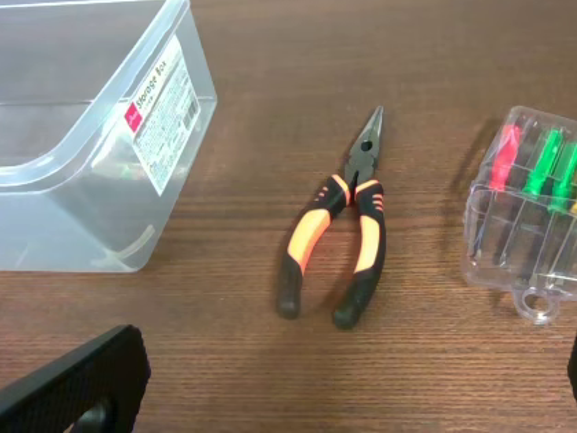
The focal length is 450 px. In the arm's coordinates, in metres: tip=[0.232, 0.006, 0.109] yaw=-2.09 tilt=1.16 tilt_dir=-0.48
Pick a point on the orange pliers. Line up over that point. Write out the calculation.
Orange pliers: pixel (334, 197)
Spot straight below the gripper: below the image
Offset right in the image ≈ -0.021 m
Offset up in the image ≈ 0.135 m
Image right, in the arm's axes = (cos(yaw), sin(yaw)) = (cos(-2.09), sin(-2.09)) = (-0.496, -0.868)
Image up, in the arm's axes = (-sin(yaw), cos(yaw)) = (0.868, -0.496)
Move = offset right * image right + offset up * image up = -0.021 * (-0.496, -0.868) + 0.135 * (0.868, -0.496) = (0.128, -0.049) m
New position = tip + move = (0.232, 0.006) + (0.128, -0.049) = (0.360, -0.043) m
Distance to move = sqrt(0.128^2 + (-0.049)^2) = 0.137 m
Lined up before the move (within 0.02 m)? 0.137 >= 0.02, so no
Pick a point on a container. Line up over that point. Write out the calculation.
Container: pixel (69, 96)
Spot straight below the gripper: below the image
Offset right in the image ≈ -0.257 m
Offset up in the image ≈ 0.271 m
Image right, in the arm's axes = (cos(yaw), sin(yaw)) = (cos(-2.09), sin(-2.09)) = (-0.496, -0.868)
Image up, in the arm's axes = (-sin(yaw), cos(yaw)) = (0.868, -0.496)
Move = offset right * image right + offset up * image up = -0.257 * (-0.496, -0.868) + 0.271 * (0.868, -0.496) = (0.363, 0.089) m
New position = tip + move = (0.232, 0.006) + (0.363, 0.089) = (0.595, 0.095) m
Distance to move = sqrt(0.363^2 + 0.089^2) = 0.374 m
Lined up before the move (within 0.02 m)? 0.374 >= 0.02, so no
